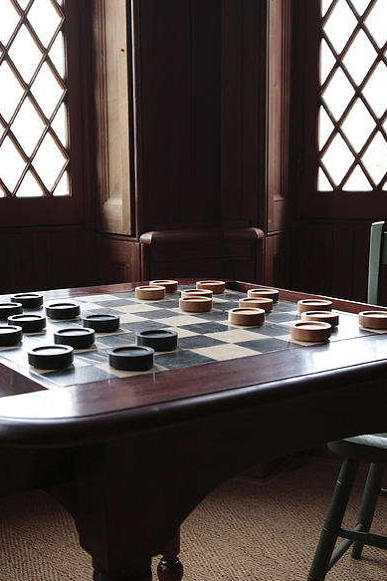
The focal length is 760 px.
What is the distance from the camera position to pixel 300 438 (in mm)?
1064

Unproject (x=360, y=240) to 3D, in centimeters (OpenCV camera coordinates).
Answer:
(62, -18, 281)

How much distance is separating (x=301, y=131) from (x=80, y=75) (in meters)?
0.85

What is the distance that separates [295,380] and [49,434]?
13.8 inches

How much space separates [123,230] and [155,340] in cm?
152

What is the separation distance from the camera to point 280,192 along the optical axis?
2.88m

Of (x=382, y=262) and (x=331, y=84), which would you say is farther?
(x=331, y=84)

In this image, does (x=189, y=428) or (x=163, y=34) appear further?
(x=163, y=34)

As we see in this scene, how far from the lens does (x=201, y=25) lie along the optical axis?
263 centimetres

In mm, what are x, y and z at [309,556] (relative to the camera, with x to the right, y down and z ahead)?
(328, 748, 2104)

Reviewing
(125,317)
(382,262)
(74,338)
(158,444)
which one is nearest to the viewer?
(158,444)

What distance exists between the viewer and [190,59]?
2.63 metres

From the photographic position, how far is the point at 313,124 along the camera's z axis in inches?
113

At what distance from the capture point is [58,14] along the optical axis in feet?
8.75

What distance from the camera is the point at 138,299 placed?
5.51ft

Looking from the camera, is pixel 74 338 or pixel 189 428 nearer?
pixel 189 428

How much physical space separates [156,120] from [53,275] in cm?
66

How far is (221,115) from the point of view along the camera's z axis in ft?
8.77

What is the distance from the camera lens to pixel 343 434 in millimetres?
1118

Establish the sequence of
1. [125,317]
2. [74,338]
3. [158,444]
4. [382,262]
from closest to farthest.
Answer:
1. [158,444]
2. [74,338]
3. [125,317]
4. [382,262]

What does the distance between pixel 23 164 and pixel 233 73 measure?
79cm

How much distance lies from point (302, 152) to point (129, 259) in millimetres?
805

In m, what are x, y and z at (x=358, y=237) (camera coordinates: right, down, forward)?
(0.61, -0.19, 2.81)
